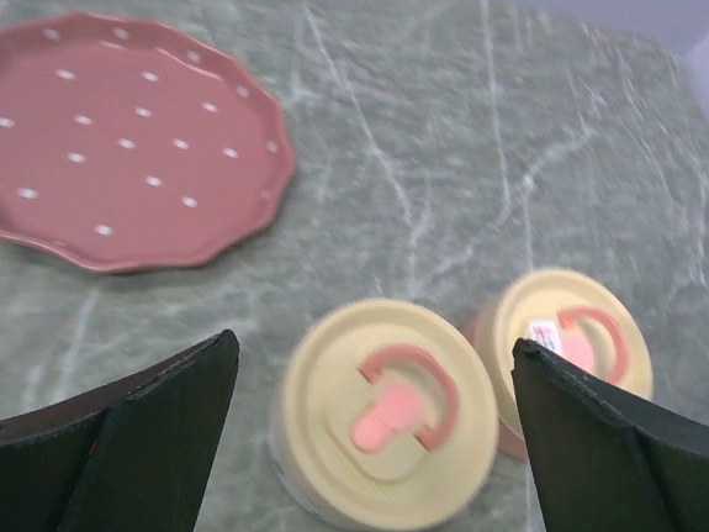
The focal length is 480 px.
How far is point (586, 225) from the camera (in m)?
0.46
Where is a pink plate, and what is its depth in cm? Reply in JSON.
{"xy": [146, 151], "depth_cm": 30.9}
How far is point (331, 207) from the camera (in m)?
0.36
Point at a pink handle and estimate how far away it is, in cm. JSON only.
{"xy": [396, 353], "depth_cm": 23.8}
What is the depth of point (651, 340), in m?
0.43
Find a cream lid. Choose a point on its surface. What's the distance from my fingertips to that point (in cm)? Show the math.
Where the fingertips would meet: at (373, 347), depth ≈ 14.9 cm
Cream lid: at (390, 422), depth ≈ 23.5 cm
Ahead = object depth − fingertip depth = 23.5 − 14.9 = 8.6 cm
Right of the fingertips ≈ 0.5 cm
Down from the fingertips ≈ 4.7 cm
Straight-line distance = √(ahead² + right² + down²) = √(8.6² + 0.5² + 4.7²) = 9.8 cm
